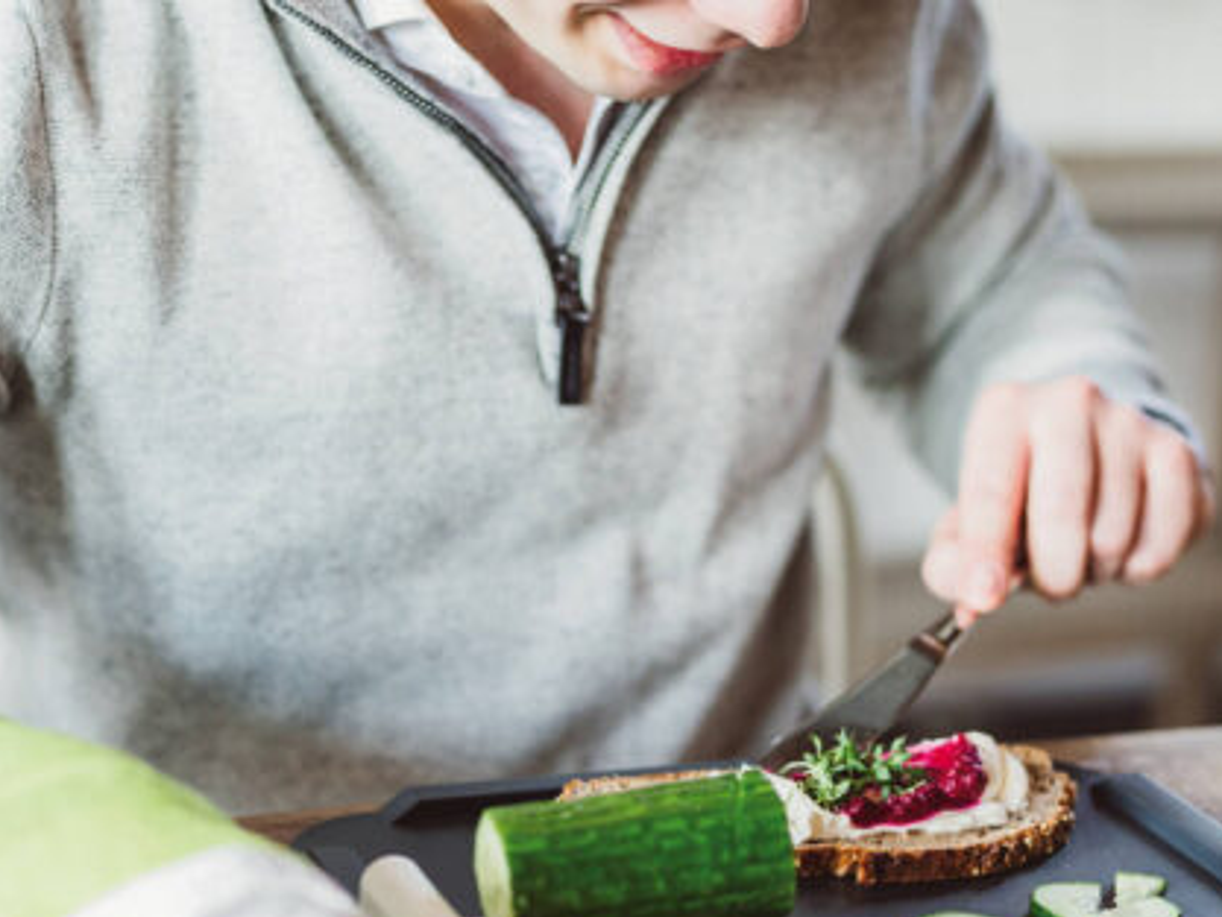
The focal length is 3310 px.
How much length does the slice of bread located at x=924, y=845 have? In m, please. around 0.161 m
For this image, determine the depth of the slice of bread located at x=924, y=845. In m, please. around 1.037 m
